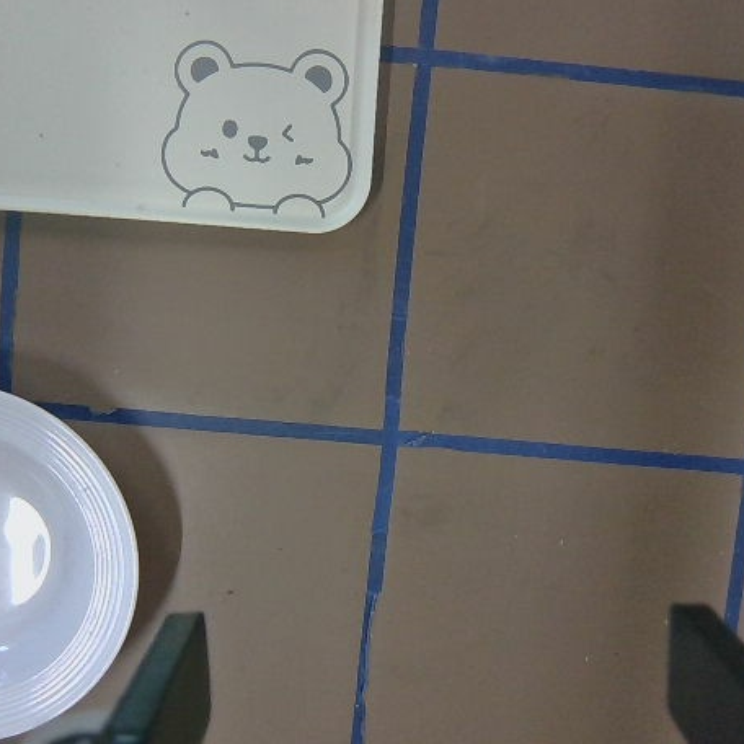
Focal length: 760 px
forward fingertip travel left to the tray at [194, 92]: 32 centimetres
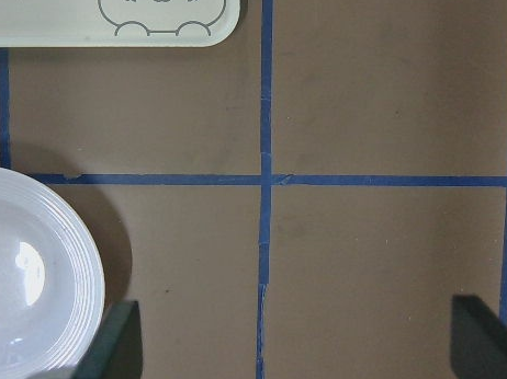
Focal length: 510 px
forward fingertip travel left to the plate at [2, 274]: 31 centimetres
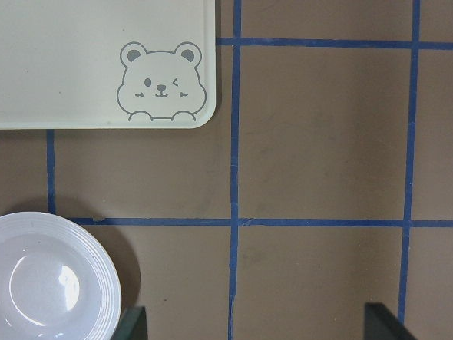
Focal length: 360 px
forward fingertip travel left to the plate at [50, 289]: 31 centimetres
